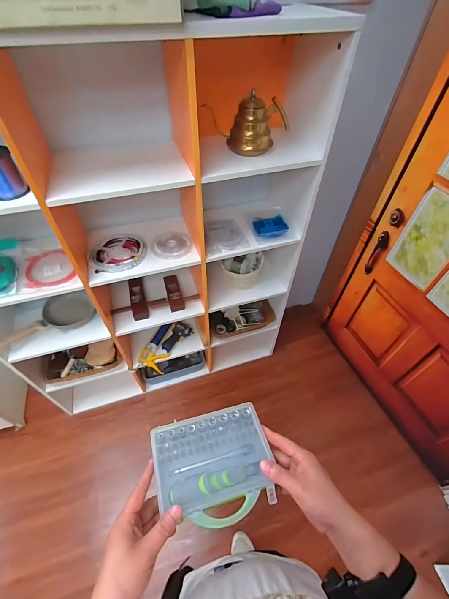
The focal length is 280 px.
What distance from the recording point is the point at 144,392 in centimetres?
163.6

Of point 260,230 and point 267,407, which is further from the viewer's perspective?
point 267,407

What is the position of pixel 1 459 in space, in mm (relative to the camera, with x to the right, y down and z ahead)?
(-1160, 833, 1462)

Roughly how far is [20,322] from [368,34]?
1859 millimetres

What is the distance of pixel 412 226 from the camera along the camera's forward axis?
1107 mm

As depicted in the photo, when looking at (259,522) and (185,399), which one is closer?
(259,522)

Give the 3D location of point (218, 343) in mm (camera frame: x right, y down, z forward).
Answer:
(-32, 233, 1486)

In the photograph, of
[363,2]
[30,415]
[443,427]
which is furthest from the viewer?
[30,415]

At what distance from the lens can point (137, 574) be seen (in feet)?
1.078

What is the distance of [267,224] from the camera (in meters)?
1.135

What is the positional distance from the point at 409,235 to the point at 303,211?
0.476 meters

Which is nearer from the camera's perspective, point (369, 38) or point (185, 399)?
point (369, 38)

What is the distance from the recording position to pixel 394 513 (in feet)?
4.262

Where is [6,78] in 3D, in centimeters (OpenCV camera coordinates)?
(-48.0, -48.6, 61.8)

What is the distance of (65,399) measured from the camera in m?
1.550

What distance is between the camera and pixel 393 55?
107.9cm

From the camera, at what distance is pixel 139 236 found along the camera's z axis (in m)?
1.088

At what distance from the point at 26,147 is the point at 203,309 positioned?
0.804 metres

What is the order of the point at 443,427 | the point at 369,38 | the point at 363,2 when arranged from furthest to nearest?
1. the point at 443,427
2. the point at 369,38
3. the point at 363,2

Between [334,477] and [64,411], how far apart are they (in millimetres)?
1468

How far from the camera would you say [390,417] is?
62.86 inches

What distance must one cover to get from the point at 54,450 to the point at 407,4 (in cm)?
244.9

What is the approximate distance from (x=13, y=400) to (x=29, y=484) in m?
0.447
